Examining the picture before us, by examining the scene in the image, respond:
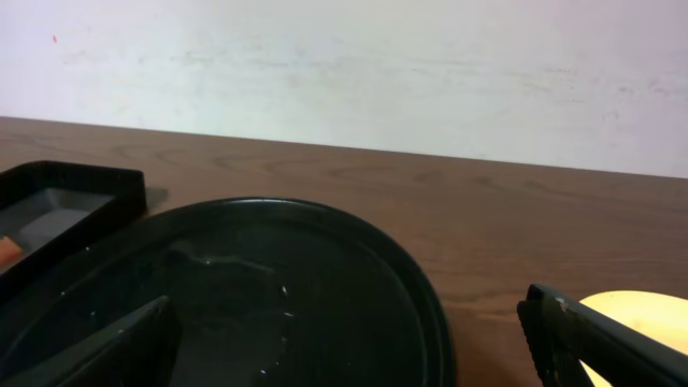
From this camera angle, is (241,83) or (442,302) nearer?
(442,302)

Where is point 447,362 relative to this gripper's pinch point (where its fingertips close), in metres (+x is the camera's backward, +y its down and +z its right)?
(-0.157, 0.089, 0.078)

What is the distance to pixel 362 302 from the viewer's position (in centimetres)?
31.1

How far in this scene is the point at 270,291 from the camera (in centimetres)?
31.9

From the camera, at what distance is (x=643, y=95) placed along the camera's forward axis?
1.609ft

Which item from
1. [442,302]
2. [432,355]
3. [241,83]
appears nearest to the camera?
[432,355]

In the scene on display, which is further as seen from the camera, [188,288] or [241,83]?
[241,83]

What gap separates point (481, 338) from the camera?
0.285 m

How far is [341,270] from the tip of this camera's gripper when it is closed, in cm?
25.5

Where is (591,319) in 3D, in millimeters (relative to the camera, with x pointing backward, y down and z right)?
(-71, 26, 52)

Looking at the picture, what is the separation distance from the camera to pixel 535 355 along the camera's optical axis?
3.55 inches

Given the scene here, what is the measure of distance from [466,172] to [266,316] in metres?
0.385

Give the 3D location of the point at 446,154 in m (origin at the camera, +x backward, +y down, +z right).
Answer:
(-0.589, -0.064, 0.178)

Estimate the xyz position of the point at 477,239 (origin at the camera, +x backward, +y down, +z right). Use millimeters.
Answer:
(-401, 54, 158)

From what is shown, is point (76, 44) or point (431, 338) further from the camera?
point (76, 44)

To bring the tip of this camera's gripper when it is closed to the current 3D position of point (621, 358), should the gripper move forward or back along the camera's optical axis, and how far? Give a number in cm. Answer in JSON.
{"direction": "back", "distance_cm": 3.2}

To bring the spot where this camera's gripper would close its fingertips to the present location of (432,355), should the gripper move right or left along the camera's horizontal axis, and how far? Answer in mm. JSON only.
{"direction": "right", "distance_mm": 70}

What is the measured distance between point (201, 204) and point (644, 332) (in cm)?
44.2

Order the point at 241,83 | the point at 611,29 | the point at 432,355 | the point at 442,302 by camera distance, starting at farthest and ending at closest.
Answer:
the point at 241,83
the point at 611,29
the point at 442,302
the point at 432,355

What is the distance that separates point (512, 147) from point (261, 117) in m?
0.429

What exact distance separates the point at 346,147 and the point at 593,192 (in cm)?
38.4

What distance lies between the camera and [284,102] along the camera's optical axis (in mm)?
604

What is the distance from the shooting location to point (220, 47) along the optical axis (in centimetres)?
58.0

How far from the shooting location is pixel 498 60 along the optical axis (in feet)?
1.660

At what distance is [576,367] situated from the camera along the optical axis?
3.15 inches

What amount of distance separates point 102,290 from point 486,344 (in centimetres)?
33.9

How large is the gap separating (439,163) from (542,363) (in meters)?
0.504
